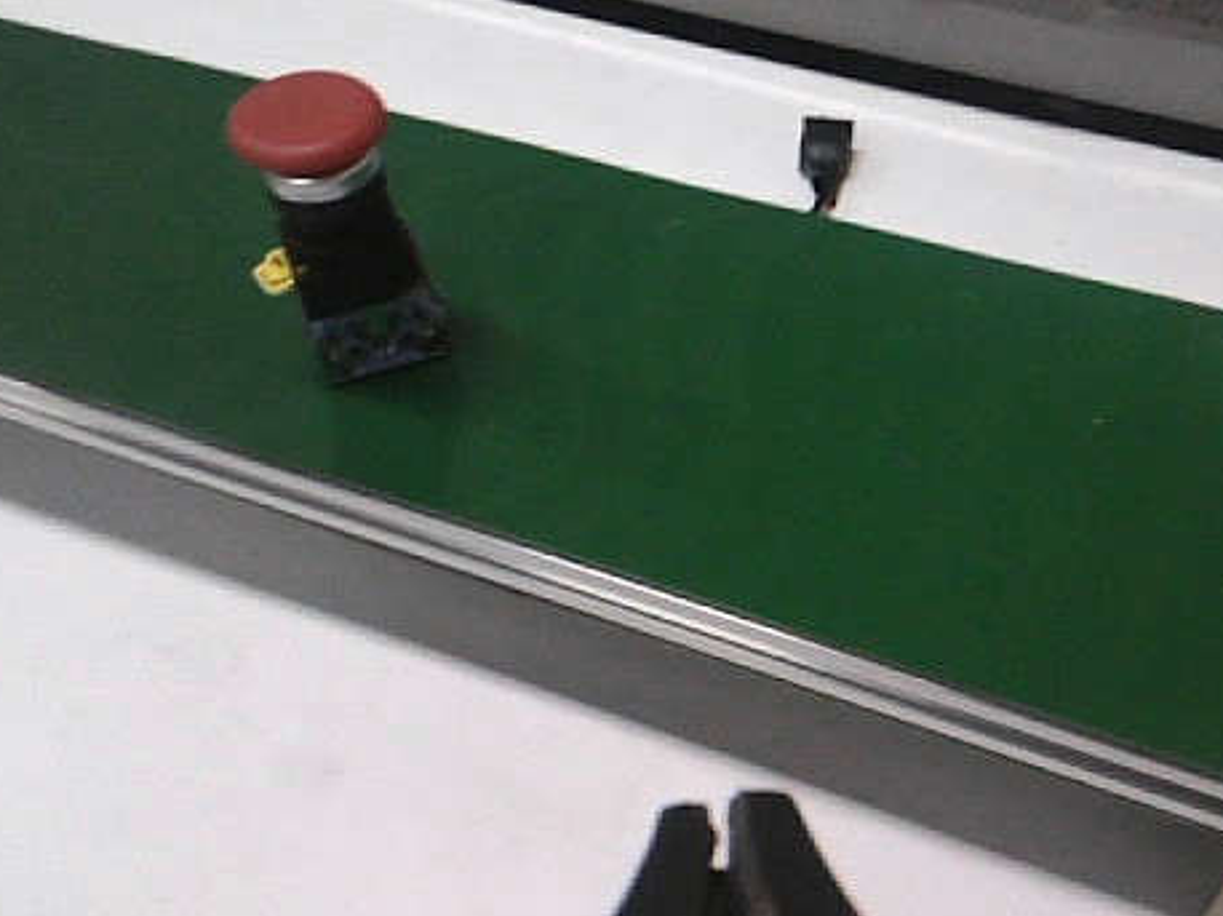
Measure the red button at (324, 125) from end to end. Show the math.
True size ≈ 3.5 cm
Endpoints: (228, 125), (385, 125)
Size in the image = 385 − 228 = 157 px
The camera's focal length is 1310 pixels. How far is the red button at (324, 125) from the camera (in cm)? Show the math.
Depth = focal length × true size / size in the image = 1310 × 3.5 / 157 = 29.2 cm
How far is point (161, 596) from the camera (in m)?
0.405
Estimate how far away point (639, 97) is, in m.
0.561
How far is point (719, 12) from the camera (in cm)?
57.6
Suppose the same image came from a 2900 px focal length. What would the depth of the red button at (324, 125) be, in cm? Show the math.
Depth = focal length × true size / size in the image = 2900 × 3.5 / 157 = 64.6 cm
